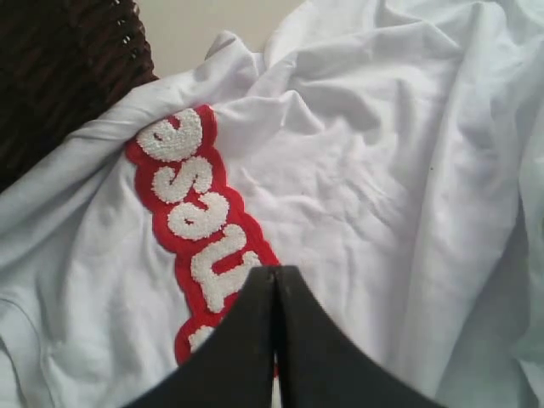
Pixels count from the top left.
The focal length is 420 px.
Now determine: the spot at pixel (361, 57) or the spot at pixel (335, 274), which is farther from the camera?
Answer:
spot at pixel (361, 57)
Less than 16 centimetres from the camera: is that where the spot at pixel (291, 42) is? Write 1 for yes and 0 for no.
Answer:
0
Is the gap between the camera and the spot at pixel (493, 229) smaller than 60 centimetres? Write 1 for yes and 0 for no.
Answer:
1
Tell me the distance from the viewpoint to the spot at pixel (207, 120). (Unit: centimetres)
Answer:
29.4
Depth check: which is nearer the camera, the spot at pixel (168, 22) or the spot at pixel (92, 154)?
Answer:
spot at pixel (92, 154)
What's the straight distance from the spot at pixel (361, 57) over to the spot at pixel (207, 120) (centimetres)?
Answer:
15.0
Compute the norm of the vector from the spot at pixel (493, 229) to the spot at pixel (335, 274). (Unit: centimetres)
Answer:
11.2
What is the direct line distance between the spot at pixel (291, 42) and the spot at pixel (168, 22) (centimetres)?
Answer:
11.8
